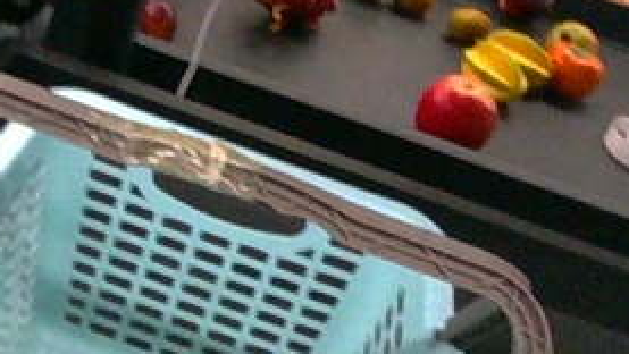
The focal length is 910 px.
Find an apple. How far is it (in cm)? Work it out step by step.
Location: (457, 112)
Edge pixels: (424, 95), (496, 123)
Span in pixels = √((496 − 424)² + (123 − 95)²) = 77 px
Physical span ≈ 9.2 cm
Depth = focal length × physical span ÷ span in pixels = 910 × 9.2 ÷ 77 = 108.7 cm
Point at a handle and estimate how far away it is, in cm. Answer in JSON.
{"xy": [114, 139], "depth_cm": 37.5}
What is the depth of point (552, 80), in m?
1.341
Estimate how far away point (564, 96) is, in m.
1.356
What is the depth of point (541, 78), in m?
1.311
